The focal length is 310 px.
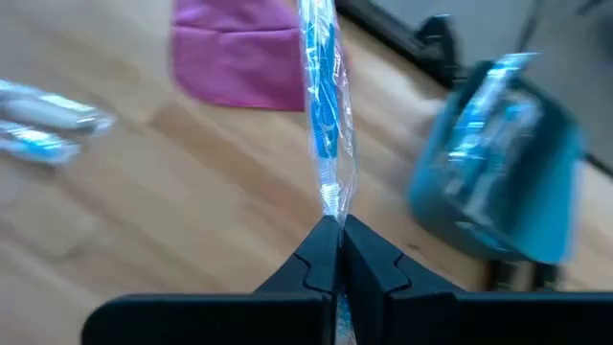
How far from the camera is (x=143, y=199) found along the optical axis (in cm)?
26.4

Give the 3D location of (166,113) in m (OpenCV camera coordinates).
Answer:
(-0.142, -0.057, 0.299)

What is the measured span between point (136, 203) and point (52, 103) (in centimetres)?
11.5

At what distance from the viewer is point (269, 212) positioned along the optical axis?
0.963 ft

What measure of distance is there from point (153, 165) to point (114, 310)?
27.2 centimetres

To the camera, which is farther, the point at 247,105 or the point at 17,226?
the point at 247,105

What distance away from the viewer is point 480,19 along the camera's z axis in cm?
213.0

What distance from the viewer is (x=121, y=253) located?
245mm

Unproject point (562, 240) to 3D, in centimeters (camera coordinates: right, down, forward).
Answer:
(23.0, 6.2, 28.4)

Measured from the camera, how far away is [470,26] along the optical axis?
2.067m

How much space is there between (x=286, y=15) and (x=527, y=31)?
103.25 inches

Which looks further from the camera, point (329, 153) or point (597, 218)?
point (597, 218)

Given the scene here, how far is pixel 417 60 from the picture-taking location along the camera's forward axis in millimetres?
419

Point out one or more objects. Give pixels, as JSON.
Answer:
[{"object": "clear wrapper", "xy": [324, 105]}]

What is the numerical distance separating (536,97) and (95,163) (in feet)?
1.494

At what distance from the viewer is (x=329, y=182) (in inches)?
4.46

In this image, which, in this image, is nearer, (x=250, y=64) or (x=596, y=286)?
(x=250, y=64)

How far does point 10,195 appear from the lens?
0.778ft
